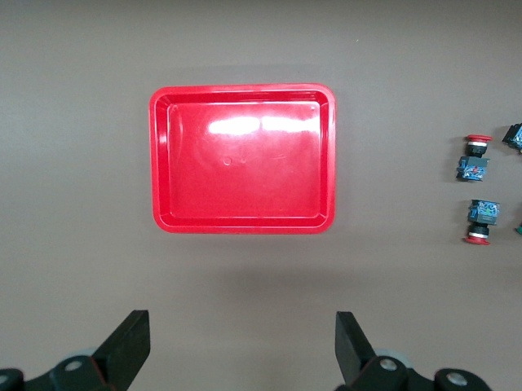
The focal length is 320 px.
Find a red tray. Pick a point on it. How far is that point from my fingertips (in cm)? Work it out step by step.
Where the fingertips would meet: pixel (243, 318), depth ≈ 16.4 cm
Red tray: pixel (243, 154), depth ≈ 58.9 cm
Ahead = object depth - fingertip depth = 58.9 - 16.4 = 42.5 cm
Right of the fingertips ≈ -2.7 cm
Down from the fingertips ≈ -14.6 cm
Distance = √(ahead² + right² + down²) = √(42.5² + (-2.7)² + (-14.6)²) = 45.0 cm
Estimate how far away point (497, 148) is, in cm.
56.4
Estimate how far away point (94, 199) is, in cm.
61.7
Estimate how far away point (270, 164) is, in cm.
58.8
